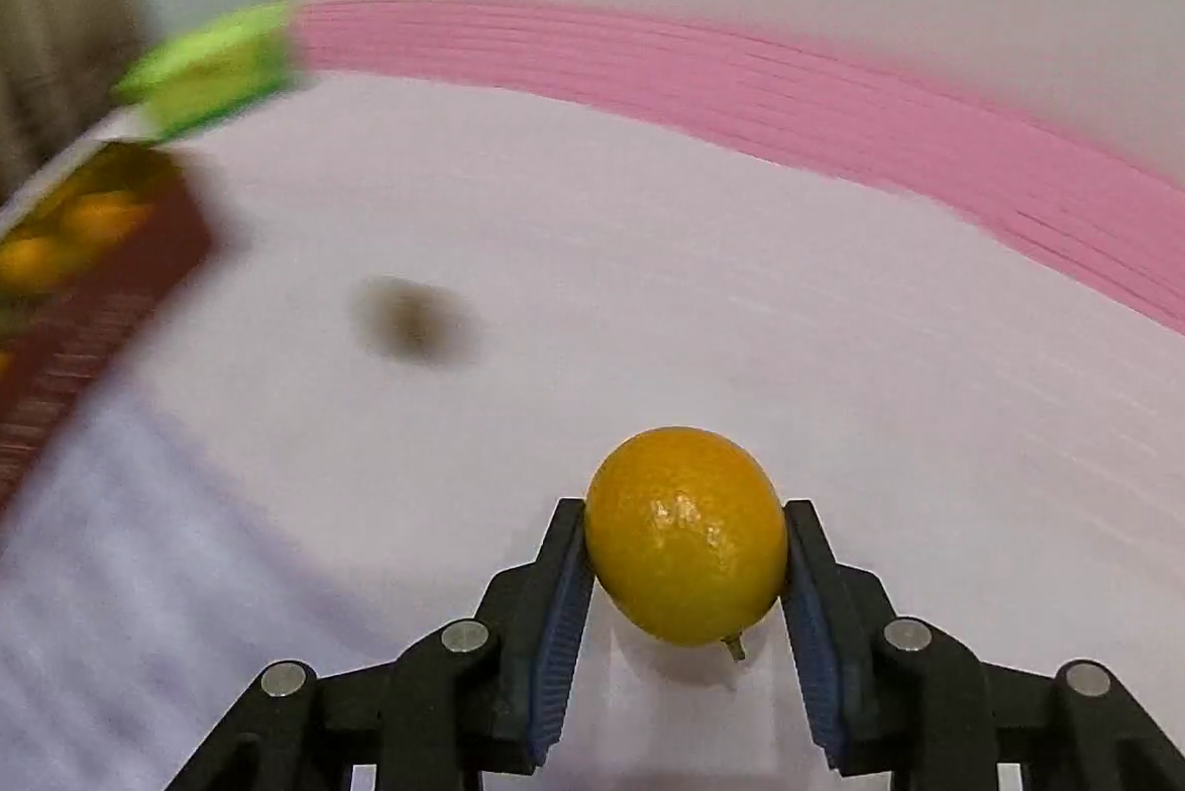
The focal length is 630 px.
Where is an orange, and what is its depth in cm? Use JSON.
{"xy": [685, 518], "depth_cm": 9.3}
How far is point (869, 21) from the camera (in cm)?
33.8
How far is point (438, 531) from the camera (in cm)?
14.9
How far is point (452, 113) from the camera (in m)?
0.300
